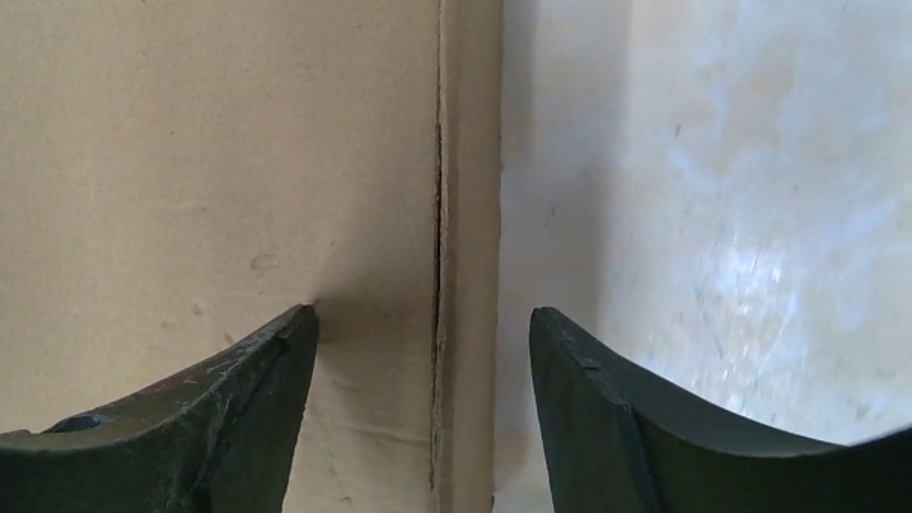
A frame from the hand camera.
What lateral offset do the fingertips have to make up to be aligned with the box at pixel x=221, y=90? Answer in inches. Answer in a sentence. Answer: I need to move sideways to line up with the box at pixel x=221, y=90, and the move is 2.0 inches to the left.
